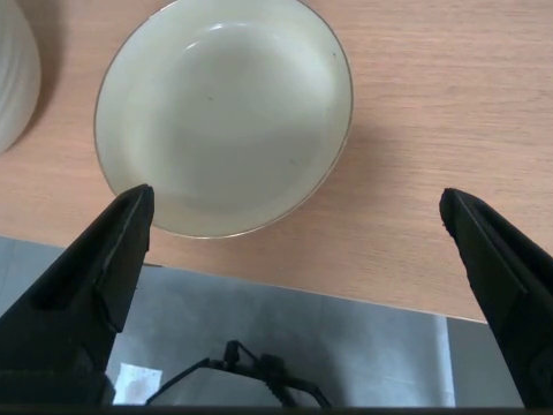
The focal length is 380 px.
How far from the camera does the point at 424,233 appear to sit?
19.9 cm

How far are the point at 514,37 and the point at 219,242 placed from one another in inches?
8.27

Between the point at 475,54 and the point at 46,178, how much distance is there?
0.919 ft

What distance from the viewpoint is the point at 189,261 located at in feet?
0.707

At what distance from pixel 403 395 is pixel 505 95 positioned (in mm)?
803

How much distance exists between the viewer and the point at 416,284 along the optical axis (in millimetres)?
193

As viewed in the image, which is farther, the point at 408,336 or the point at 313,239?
the point at 408,336

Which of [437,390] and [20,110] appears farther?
[437,390]

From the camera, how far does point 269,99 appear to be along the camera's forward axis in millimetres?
236

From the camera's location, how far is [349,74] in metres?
0.210

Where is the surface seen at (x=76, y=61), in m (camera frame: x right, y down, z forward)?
(-0.145, -0.106, 0.273)

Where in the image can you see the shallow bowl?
(222, 117)

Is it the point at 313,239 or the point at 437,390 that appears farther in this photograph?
the point at 437,390

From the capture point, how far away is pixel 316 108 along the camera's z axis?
0.752 ft

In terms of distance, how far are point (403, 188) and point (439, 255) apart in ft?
0.131

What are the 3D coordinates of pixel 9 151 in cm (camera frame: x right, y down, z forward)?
(-18.6, -3.9, 26.0)

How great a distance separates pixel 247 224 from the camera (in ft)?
0.683

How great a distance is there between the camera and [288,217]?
21.3 centimetres
